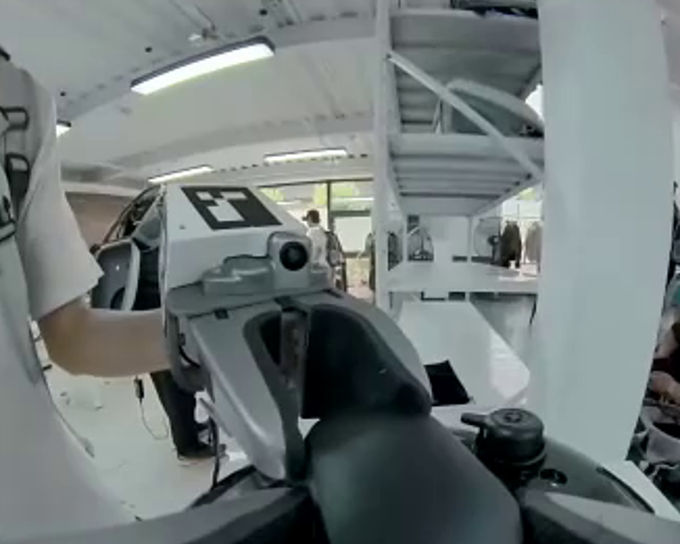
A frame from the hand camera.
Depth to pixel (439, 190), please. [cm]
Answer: Close to 163.9 centimetres.
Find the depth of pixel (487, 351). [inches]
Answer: Around 54.0 inches.
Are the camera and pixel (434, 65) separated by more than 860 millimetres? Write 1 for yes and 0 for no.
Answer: 1
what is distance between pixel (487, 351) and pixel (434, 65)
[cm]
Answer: They're about 128.0 centimetres apart.
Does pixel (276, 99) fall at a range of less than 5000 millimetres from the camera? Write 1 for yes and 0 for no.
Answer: 1
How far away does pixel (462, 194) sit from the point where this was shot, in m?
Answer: I'd estimate 1.722 metres.
